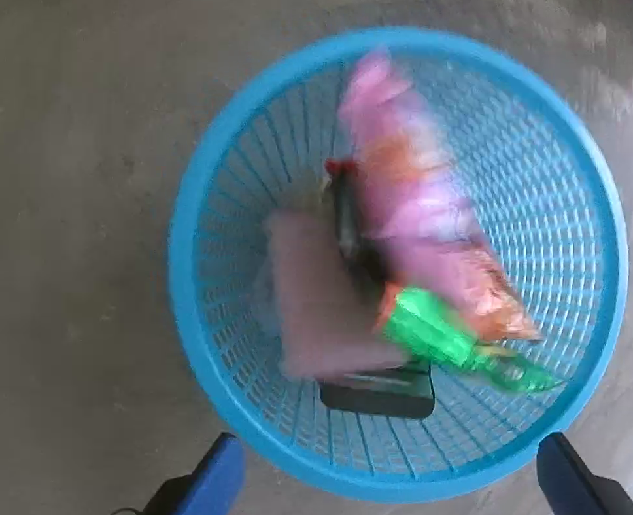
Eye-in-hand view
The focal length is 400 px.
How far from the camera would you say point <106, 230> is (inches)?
15.3 in
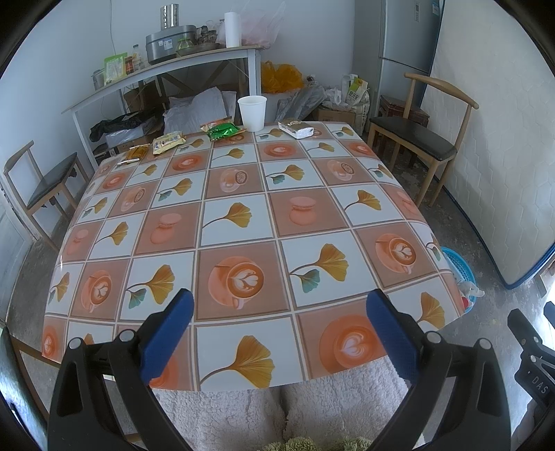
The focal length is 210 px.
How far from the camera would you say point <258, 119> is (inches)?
18.7 in
